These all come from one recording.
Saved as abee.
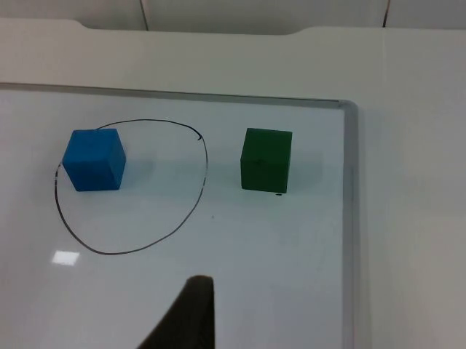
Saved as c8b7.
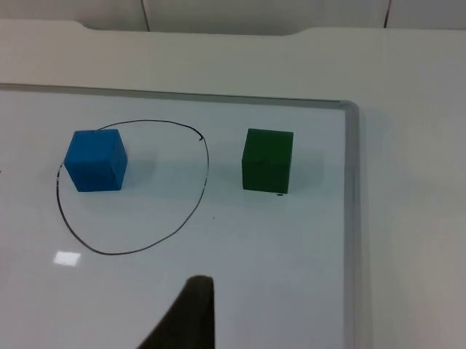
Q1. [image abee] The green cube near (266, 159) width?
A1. 1.9 inches

